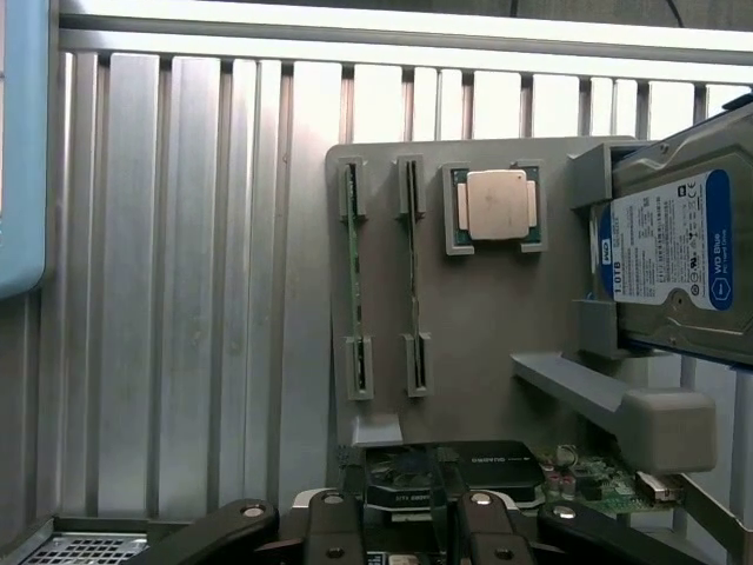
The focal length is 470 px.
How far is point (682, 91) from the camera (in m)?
0.312
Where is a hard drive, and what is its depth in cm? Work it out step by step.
Position in the image: (673, 236)
Edges: (671, 137), (671, 349)
Span in pixels = 349 − 137 = 212 px
Actual span ≈ 10.2 cm
Depth = focal length × actual span ÷ span in pixels = 470 × 10.2 ÷ 212 = 22.6 cm
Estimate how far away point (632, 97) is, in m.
0.311
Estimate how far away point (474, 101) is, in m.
0.308
